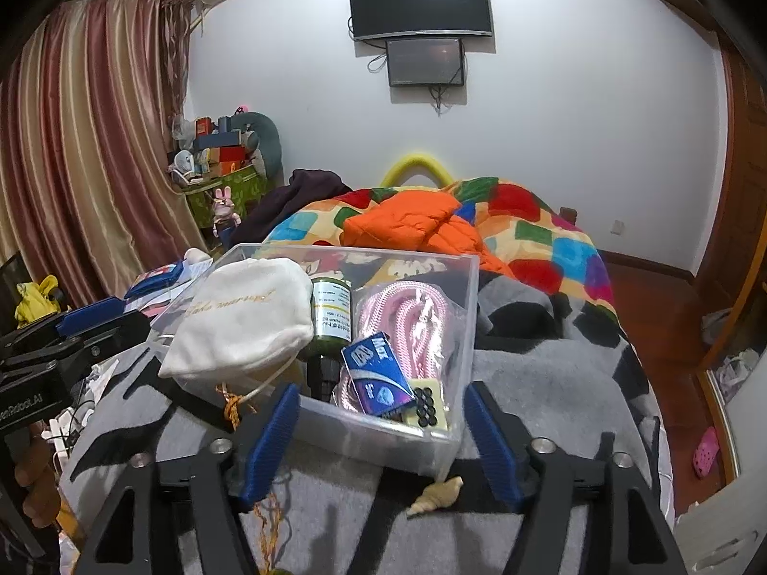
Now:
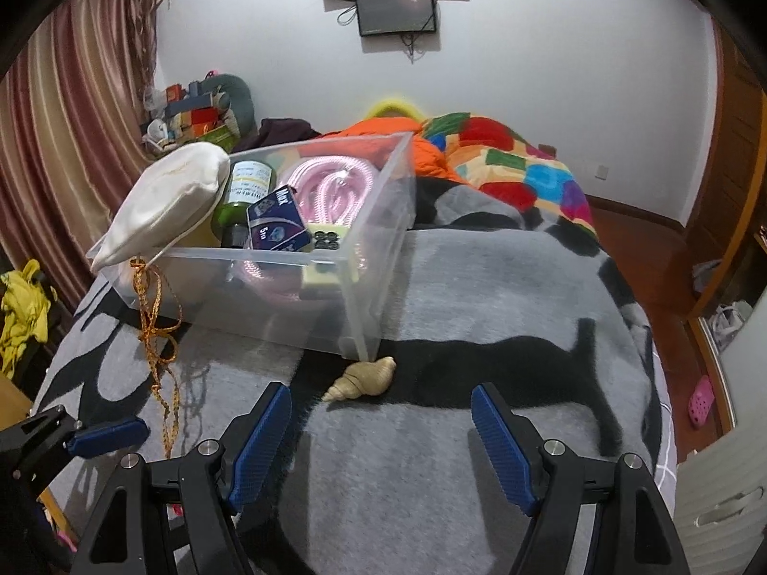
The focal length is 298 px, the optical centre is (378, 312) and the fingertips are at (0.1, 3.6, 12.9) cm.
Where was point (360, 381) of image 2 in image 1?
[437, 499]
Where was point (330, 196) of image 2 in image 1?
[409, 327]
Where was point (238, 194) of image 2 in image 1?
[325, 325]
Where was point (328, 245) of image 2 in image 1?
[425, 401]
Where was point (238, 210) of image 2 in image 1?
[326, 344]
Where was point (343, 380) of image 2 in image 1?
[424, 498]
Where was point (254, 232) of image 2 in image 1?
[359, 385]
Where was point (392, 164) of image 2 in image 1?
[472, 305]
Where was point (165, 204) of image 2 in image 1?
[262, 348]
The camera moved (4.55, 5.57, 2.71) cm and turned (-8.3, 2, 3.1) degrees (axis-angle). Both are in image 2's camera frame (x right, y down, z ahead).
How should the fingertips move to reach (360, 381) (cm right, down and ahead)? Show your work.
Match in image 1: (437, 499)
Lens distortion: too large to triangulate
Depth by eye ≈ 14.2 cm
Right of the camera = (x - centre x) × depth / focal length = (360 - 378) × 14.2 / 298 = -0.9 cm
Down from the camera = (y - centre y) × depth / focal length = (381 - 312) × 14.2 / 298 = 3.3 cm
Offset = (right, down, depth) - fingertips = (-0.9, 3.3, 14.2) - (0.1, 3.6, 12.9) = (-1.0, -0.3, 1.3) cm
Between the fingers? maybe
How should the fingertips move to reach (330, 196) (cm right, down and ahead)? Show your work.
Match in image 1: (409, 327)
Lens distortion: too large to triangulate
Depth by eye ≈ 17.8 cm
Right of the camera ≈ -3.1 cm
Down from the camera ≈ -7.4 cm
Offset = (right, down, depth) - fingertips = (-3.1, -7.4, 17.8) - (0.1, 3.6, 12.9) = (-3.2, -11.0, 4.9) cm
Between the fingers? no
